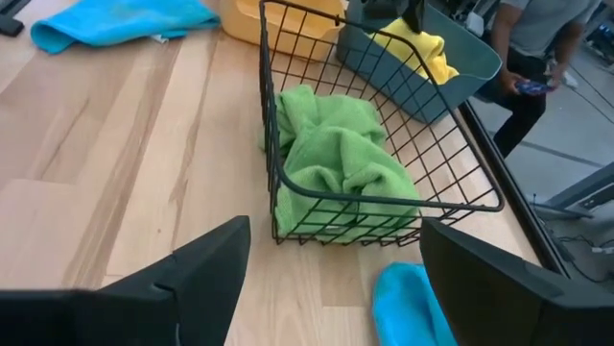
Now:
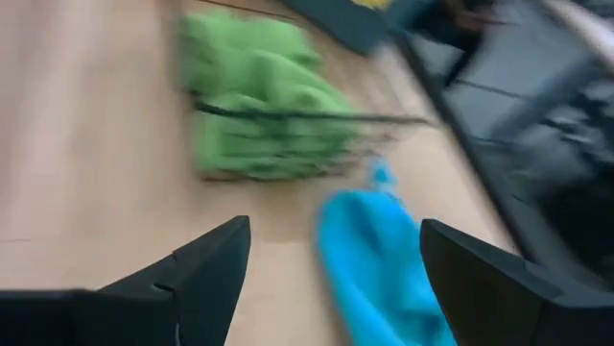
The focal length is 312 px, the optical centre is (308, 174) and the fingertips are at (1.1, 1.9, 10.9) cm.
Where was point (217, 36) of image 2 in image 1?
[299, 110]
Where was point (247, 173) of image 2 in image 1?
[316, 240]
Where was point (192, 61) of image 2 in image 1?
[278, 131]
